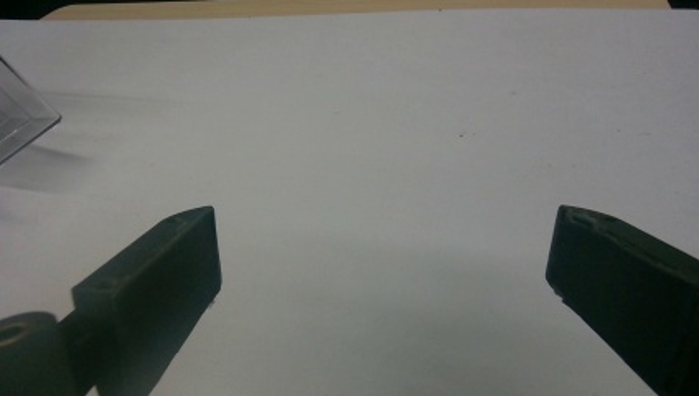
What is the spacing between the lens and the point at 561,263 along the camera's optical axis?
0.087 metres

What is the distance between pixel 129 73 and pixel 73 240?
20.2 cm

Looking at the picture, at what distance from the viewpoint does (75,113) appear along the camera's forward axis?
12.40 inches

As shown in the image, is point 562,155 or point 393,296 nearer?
point 393,296

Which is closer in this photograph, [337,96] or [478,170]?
[478,170]

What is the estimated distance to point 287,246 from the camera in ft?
0.627

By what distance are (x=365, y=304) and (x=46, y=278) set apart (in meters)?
0.182

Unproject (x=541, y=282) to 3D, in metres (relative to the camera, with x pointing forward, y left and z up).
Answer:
(0.160, -0.086, -0.038)

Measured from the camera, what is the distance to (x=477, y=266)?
0.554 feet

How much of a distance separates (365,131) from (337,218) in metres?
0.072

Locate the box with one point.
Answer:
(20, 124)

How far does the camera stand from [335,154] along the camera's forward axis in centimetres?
23.1

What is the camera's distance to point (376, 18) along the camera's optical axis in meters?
0.335

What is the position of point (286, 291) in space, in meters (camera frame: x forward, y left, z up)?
(0.175, 0.031, -0.046)

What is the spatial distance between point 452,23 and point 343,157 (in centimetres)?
17.5

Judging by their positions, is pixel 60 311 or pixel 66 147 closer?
pixel 60 311

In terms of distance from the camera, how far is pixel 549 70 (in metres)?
0.251

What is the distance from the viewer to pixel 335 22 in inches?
13.54
